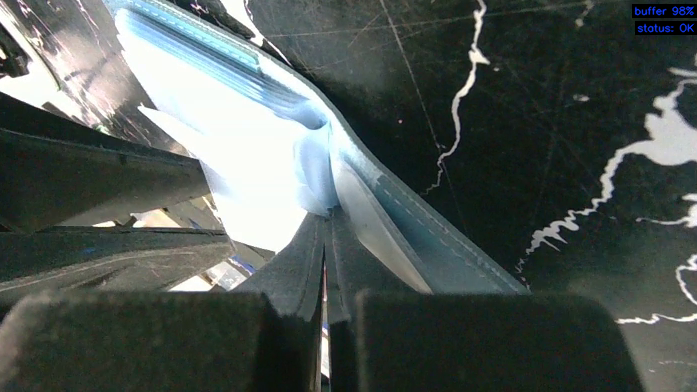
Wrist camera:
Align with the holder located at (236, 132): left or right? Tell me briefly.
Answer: left
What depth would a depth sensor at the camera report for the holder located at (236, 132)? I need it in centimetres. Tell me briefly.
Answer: The holder located at (236, 132) sits about 12.8 centimetres away.
